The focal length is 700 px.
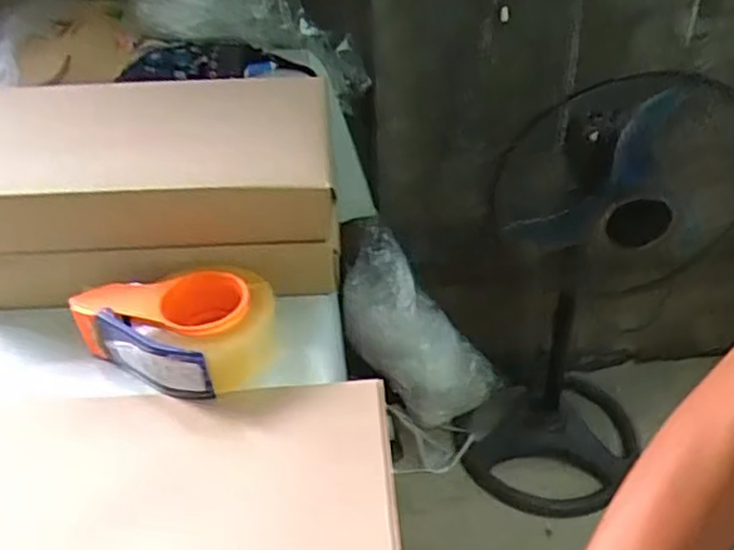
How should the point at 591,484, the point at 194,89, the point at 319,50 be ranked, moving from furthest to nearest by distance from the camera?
the point at 591,484
the point at 319,50
the point at 194,89

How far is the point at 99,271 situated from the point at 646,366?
61.75 inches

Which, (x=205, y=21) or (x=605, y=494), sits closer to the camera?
(x=205, y=21)

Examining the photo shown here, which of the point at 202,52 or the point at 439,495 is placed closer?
the point at 202,52

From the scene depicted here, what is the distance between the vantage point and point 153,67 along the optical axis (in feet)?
3.719

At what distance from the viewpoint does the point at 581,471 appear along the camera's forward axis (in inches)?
61.15

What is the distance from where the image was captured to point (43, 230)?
66.6 centimetres

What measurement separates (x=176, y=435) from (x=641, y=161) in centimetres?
79.9

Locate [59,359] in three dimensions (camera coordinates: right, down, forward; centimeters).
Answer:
(-28.4, 7.9, 66.5)

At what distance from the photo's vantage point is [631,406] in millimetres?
1767

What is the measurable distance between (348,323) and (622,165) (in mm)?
690

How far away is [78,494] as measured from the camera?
1.867 ft

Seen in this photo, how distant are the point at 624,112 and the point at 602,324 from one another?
0.429 metres

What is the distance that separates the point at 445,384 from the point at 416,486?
0.235 metres

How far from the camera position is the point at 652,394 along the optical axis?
1.783 meters

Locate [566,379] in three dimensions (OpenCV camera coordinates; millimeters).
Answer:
(531, 280, 1832)

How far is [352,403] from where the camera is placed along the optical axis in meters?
0.609

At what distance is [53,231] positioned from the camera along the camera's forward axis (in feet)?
2.190

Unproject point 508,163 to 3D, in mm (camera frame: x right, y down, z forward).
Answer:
(266, -209, 1296)

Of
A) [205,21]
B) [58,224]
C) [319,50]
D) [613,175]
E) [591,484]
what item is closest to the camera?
[58,224]

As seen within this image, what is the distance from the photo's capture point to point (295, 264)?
711 millimetres

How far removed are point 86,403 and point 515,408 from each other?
123.5 centimetres

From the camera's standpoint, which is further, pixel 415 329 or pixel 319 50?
pixel 415 329
